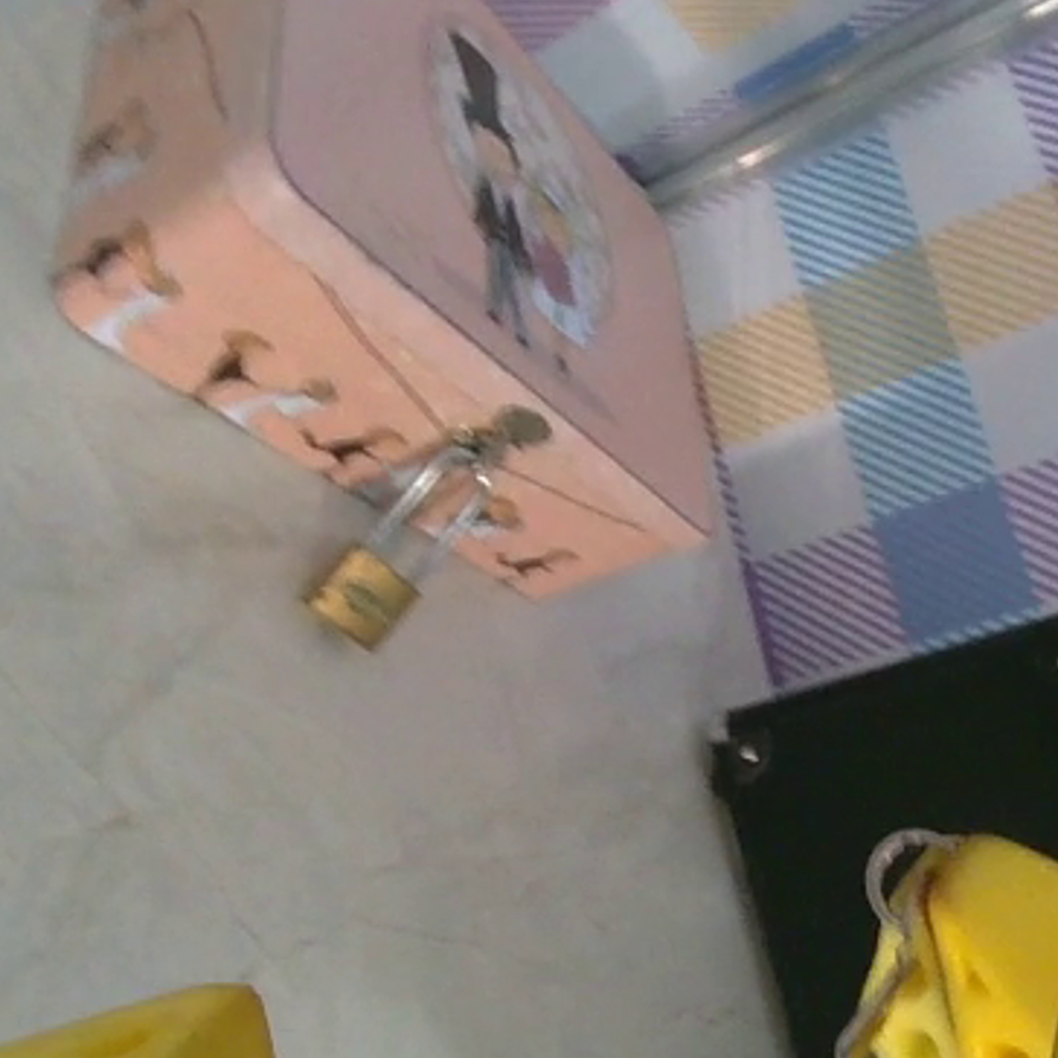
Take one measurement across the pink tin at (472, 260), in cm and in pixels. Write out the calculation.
Physical span ≈ 25.3 cm
Edge pixels: (96, 35), (696, 395)
Span in pixels = √((696 - 96)² + (395 - 35)²) = 700 px
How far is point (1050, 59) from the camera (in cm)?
74.8
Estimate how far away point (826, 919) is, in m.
0.56
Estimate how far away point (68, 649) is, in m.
0.29
